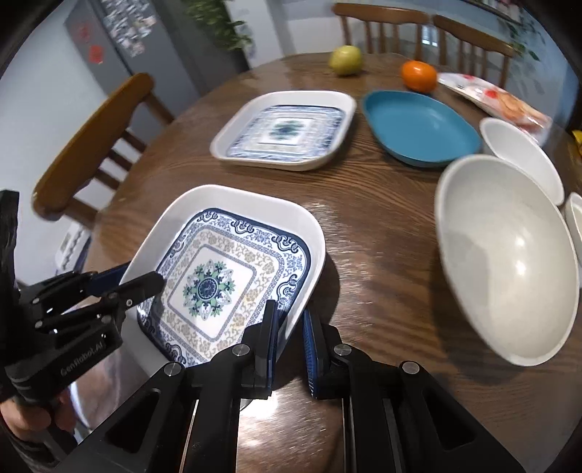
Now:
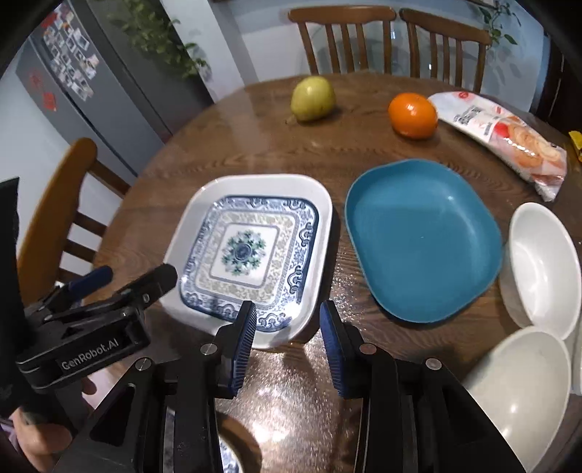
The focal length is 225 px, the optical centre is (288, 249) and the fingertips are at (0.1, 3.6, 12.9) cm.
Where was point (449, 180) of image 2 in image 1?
[439, 108]
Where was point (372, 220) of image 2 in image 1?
[380, 122]
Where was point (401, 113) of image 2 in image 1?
[410, 72]
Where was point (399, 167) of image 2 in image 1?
[400, 95]
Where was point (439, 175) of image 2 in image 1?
[432, 105]
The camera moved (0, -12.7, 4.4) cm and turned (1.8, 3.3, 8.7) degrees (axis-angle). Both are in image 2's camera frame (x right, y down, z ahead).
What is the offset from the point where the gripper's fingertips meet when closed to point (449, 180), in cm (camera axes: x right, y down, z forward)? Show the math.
Match in image 1: (439, 108)
Lens distortion: too large to triangulate
Estimated depth ~ 16.0 cm
Right of the camera ~ 14.7 cm
Down from the camera ~ -6.3 cm
From the fingertips = (right, down, depth) - fingertips = (14.7, -6.3, 16.0) - (0.1, 3.6, 12.9) = (14.6, -9.9, 3.1) cm
Is that point where the fingertips would close? no
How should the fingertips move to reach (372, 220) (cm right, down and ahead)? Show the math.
Match in image 1: (380, 122)
Lens distortion: too large to triangulate
Estimated depth ~ 17.3 cm
Right of the camera ~ 6.8 cm
Down from the camera ~ -2.4 cm
From the fingertips = (right, down, depth) - fingertips = (6.8, -2.4, 17.3) - (0.1, 3.6, 12.9) = (6.7, -6.0, 4.4) cm
Is that point where the fingertips would close? no
